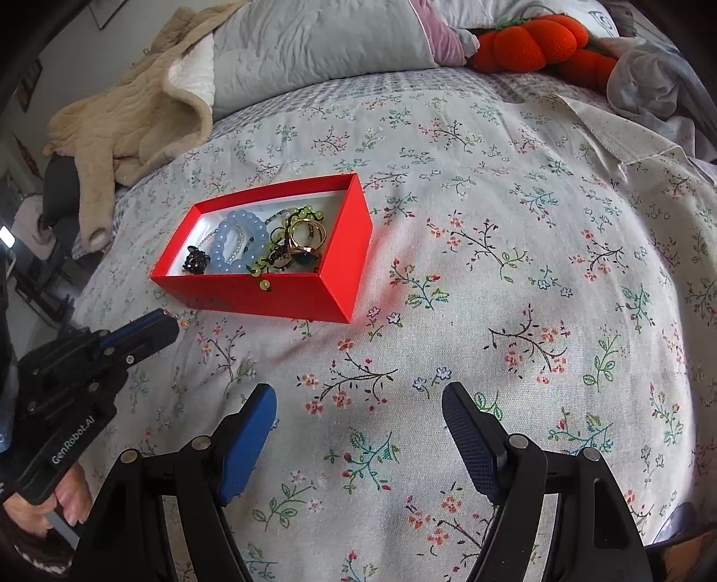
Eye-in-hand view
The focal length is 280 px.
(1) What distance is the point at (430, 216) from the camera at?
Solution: Roughly 20.9 cm
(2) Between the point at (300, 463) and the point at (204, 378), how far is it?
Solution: Roughly 10.6 cm
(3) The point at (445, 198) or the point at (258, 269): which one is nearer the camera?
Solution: The point at (258, 269)
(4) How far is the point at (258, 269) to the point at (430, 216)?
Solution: Roughly 14.1 cm
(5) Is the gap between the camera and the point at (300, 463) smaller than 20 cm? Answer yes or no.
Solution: Yes
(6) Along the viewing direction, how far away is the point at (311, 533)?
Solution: Roughly 11.9 cm
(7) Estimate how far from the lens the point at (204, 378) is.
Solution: Roughly 19.1 cm
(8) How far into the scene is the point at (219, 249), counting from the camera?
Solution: Roughly 20.3 cm
